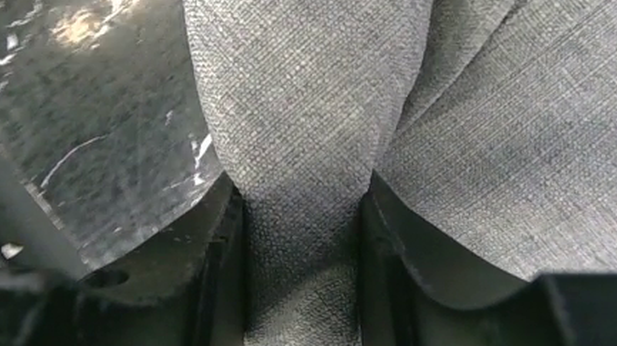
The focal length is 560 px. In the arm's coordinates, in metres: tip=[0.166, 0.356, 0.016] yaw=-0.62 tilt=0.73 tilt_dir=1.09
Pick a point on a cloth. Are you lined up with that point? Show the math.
Cloth: pixel (547, 83)
Going straight down, the gripper lands at: (304, 175)
Error right in the image ≈ 0.062 m
Error up in the image ≈ 0.026 m
Image right, in the arm's axes = (cos(yaw), sin(yaw)) = (cos(-0.62), sin(-0.62)) = (0.814, -0.581)
Image up, in the arm's axes = (-sin(yaw), cos(yaw)) = (0.581, 0.814)
Move = error right × image right + error up × image up = 0.062 × (0.814, -0.581) + 0.026 × (0.581, 0.814) = (0.066, -0.015) m
Goal = tip + move = (0.166, 0.356) + (0.066, -0.015) = (0.232, 0.341) m
Distance to move = √(0.066² + (-0.015)²) = 0.068 m
Lined up (within 0.02 m)? 0.068 ≥ 0.02, so no
